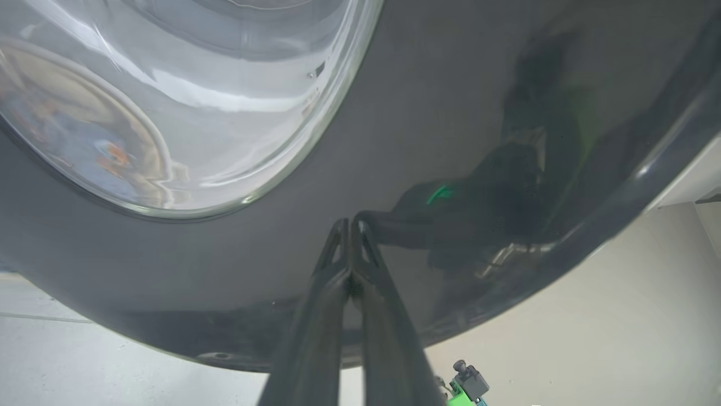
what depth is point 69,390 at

0.408 meters.

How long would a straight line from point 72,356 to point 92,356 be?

0.029 meters.

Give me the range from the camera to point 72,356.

0.432 meters.

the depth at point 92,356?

0.453 meters.

